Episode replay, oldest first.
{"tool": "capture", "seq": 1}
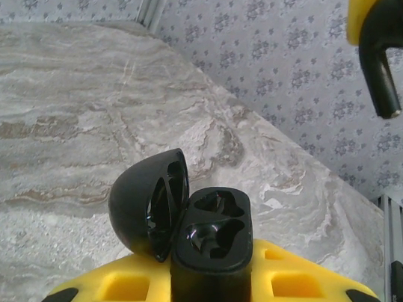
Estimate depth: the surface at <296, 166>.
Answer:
About 57.4 centimetres.
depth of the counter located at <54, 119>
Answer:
About 37.2 centimetres.
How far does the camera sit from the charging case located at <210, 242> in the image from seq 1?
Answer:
About 7.8 centimetres.
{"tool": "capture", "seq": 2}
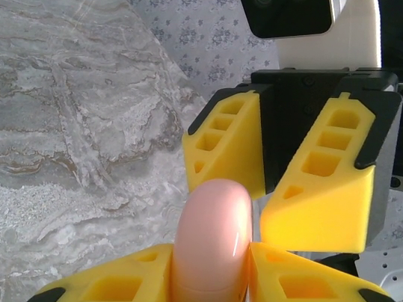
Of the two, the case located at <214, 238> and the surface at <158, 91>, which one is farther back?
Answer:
The surface at <158, 91>.
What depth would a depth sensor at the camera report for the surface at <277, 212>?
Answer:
About 8.6 centimetres.
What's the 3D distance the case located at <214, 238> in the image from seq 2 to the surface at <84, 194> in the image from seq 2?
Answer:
About 30.5 centimetres.
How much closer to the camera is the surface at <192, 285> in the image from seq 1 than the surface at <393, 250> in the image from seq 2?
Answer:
31.1 centimetres.
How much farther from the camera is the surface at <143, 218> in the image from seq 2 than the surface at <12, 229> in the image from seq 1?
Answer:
13.2 centimetres.
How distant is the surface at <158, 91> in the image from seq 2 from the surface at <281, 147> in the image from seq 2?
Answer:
About 44.5 centimetres.
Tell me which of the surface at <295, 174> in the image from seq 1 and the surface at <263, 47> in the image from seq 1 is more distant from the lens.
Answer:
The surface at <263, 47> in the image from seq 1.
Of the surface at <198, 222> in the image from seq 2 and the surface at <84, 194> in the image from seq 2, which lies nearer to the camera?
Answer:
The surface at <198, 222> in the image from seq 2.
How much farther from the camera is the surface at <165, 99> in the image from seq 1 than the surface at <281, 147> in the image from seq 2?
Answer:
37.4 centimetres.
